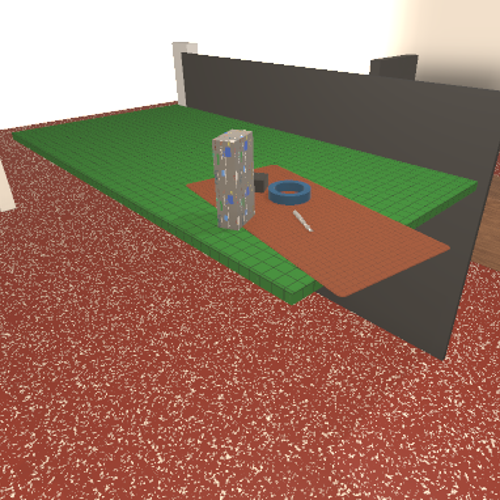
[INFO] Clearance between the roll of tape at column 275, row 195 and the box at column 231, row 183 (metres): 0.083
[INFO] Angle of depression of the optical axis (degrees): 30
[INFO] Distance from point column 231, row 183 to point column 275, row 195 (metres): 0.193
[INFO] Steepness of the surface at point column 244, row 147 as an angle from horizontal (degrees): 90
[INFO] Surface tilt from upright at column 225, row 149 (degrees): 0
